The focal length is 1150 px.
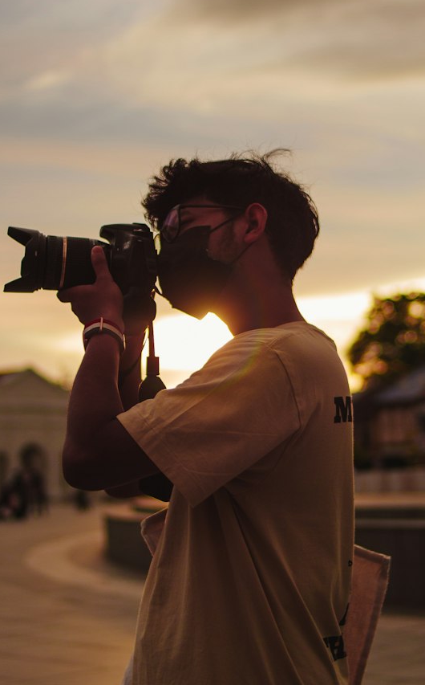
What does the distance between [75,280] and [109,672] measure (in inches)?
292

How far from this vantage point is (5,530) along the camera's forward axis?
34478 millimetres

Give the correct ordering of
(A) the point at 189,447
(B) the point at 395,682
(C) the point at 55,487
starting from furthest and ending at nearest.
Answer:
(C) the point at 55,487
(B) the point at 395,682
(A) the point at 189,447

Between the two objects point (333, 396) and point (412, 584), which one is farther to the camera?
point (412, 584)

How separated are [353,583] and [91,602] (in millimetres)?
12073

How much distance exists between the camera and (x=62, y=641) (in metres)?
11.1

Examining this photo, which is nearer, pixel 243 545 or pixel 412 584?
pixel 243 545

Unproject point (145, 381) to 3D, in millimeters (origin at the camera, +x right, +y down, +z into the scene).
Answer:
(-150, 88, 2581)

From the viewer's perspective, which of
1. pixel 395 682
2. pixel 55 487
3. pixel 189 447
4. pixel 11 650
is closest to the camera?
pixel 189 447

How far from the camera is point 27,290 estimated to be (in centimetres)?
246

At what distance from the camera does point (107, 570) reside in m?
18.7

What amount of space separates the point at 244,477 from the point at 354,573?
1.78 ft

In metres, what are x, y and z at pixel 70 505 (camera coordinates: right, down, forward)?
(-7.58, 8.67, 61.86)

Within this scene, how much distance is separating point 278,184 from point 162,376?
0.51 m

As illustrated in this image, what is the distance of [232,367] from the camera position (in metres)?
2.20

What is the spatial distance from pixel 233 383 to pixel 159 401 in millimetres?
145

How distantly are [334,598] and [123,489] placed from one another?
1.80 feet

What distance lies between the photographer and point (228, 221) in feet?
7.98

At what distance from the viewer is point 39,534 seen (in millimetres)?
31199

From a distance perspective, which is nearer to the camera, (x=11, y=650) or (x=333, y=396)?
(x=333, y=396)

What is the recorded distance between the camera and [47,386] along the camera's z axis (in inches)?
3015

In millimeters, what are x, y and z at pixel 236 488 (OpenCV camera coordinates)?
(47, 281, 2232)

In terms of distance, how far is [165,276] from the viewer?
8.06 feet
